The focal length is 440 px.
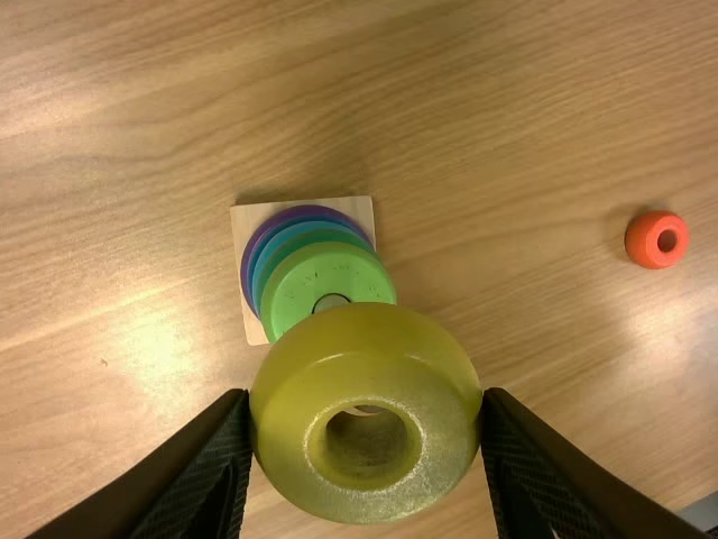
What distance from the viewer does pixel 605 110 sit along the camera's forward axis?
0.31 m

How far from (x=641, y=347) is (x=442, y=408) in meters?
0.35

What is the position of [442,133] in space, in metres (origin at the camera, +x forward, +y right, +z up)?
(0.286, 0.052, 0.087)

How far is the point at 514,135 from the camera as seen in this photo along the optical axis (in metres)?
0.30

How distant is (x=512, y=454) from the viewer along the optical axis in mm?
64

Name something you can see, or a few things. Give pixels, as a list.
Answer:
- yellow ring [366,364]

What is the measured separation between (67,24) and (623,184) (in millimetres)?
368

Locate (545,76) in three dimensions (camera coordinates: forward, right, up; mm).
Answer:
(294, 124, 129)

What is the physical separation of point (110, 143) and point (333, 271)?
0.556ft

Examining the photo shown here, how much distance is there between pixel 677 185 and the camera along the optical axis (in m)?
0.33

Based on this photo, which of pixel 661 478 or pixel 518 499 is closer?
pixel 518 499

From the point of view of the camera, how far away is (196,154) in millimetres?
256

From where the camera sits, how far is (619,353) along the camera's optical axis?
13.76 inches

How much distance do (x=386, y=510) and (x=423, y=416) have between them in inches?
0.86

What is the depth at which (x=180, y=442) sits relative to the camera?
0.222 feet

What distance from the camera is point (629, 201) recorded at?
326 mm

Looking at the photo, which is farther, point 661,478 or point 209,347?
point 661,478

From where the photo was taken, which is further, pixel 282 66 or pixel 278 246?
pixel 282 66
